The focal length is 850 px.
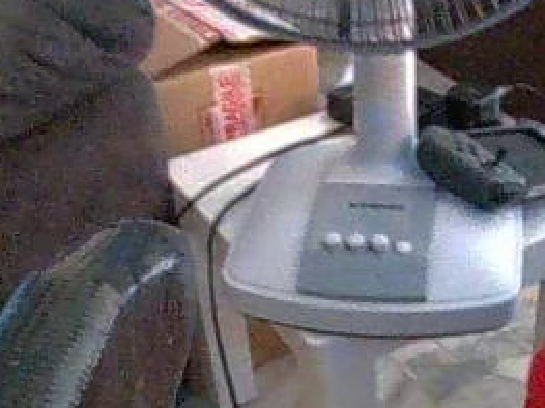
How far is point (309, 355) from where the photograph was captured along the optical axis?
2.133 feet

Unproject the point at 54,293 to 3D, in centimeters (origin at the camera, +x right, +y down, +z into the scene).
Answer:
(-2.0, 0.8, 7.9)

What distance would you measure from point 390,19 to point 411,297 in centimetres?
20.3

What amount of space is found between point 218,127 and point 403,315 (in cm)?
38.2

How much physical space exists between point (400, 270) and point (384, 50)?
171 mm

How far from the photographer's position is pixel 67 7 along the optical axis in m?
0.682

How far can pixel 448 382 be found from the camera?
1.009m

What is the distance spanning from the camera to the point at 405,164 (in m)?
0.688

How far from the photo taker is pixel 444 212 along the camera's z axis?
65.1cm

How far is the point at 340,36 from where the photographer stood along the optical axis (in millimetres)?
515

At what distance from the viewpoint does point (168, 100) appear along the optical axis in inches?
34.38

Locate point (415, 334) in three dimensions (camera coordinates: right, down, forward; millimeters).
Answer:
(105, 96, 608)

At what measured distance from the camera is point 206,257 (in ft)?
2.639

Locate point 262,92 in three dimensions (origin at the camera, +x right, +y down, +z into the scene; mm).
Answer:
(-10, -121, 910)

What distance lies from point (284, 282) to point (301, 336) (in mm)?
46

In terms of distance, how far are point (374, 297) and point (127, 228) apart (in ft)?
1.688

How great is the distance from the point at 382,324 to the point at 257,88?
38.1cm

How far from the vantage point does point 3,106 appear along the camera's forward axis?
2.195 ft
